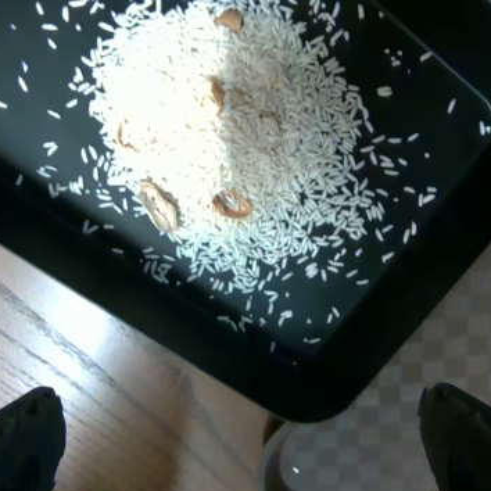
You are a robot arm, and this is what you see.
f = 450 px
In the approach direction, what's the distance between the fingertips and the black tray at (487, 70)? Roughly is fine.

14 cm

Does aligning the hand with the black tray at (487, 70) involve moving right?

yes

